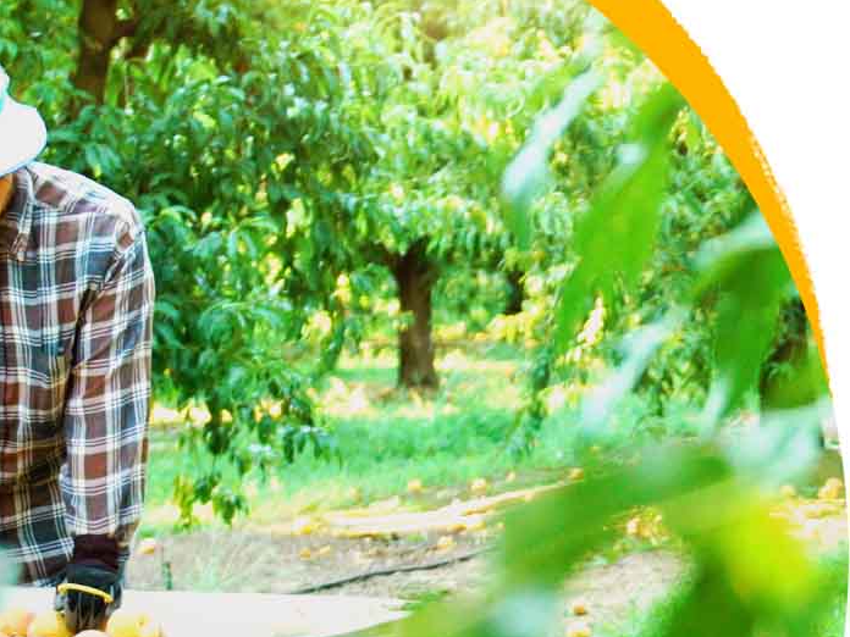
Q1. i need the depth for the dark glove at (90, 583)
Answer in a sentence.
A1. Measured from the camera, the dark glove at (90, 583) is 4.3 meters away.

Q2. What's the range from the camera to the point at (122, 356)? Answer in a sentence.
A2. The distance from the camera to the point at (122, 356) is 4.6 meters.

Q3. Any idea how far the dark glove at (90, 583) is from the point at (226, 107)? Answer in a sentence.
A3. The dark glove at (90, 583) and the point at (226, 107) sit about 2.4 meters from each other.

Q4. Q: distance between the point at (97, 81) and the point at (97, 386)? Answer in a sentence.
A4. The distance separating the point at (97, 81) and the point at (97, 386) is roughly 1.7 meters.

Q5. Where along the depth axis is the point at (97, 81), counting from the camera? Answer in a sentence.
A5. Measured from the camera, the point at (97, 81) is 6.1 meters away.

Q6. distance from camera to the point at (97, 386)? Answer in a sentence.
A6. Along the camera's viewing axis, the point at (97, 386) is 4.6 meters out.

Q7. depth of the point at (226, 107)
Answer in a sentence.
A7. In this image, the depth of the point at (226, 107) is roughly 6.4 meters.

